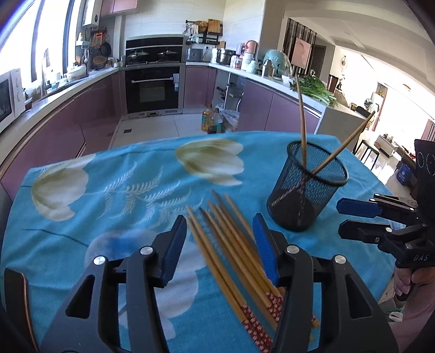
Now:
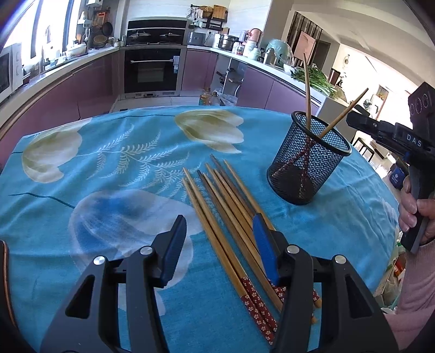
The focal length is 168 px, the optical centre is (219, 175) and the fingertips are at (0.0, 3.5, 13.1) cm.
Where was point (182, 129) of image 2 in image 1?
[183, 163]
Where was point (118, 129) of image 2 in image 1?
[122, 167]
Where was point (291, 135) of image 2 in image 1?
[287, 167]
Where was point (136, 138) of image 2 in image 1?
[140, 177]
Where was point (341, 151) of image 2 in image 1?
[337, 182]
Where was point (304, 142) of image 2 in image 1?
[301, 175]
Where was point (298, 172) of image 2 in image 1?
[297, 198]
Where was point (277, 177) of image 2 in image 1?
[277, 206]
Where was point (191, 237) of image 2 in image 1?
[196, 271]
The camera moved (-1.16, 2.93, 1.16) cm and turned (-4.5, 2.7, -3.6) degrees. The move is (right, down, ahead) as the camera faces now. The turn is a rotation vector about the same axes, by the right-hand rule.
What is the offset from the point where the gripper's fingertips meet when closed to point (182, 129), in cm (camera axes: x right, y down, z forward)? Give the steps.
Match in image 1: (183, 163)
Lens distortion: too large to triangulate
Depth by eye ~ 25.9 cm
Right of the camera ~ -5.9 cm
Down from the camera ~ -7.4 cm
From the fingertips = (right, down, depth) - fingertips = (-5.9, -7.4, 25.9) - (0.0, 3.5, 13.1) = (-5.9, -10.9, 12.8) cm
Between the fingers? no
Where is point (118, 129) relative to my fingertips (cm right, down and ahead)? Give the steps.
Match in image 1: (122, 167)
Lens distortion: too large to triangulate
Depth by eye ~ 22.1 cm
Right of the camera ~ -15.7 cm
Down from the camera ~ -7.2 cm
From the fingertips = (right, down, depth) - fingertips = (-15.7, -7.2, 22.1) - (0.0, 3.5, 13.1) = (-15.7, -10.7, 9.0) cm
Between the fingers? no
